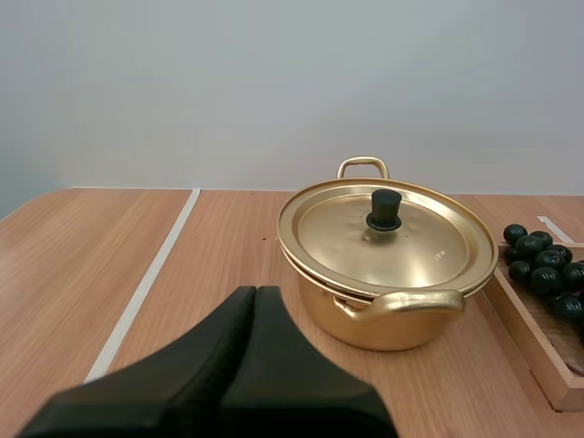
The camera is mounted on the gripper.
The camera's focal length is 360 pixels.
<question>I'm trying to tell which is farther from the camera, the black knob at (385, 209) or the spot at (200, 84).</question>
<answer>the spot at (200, 84)</answer>
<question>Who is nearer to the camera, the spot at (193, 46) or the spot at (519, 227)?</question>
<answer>the spot at (519, 227)</answer>
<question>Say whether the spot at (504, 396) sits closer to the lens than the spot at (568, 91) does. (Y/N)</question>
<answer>Y</answer>
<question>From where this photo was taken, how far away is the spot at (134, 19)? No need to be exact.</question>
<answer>~39cm</answer>
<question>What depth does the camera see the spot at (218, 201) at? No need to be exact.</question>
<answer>~48cm</answer>
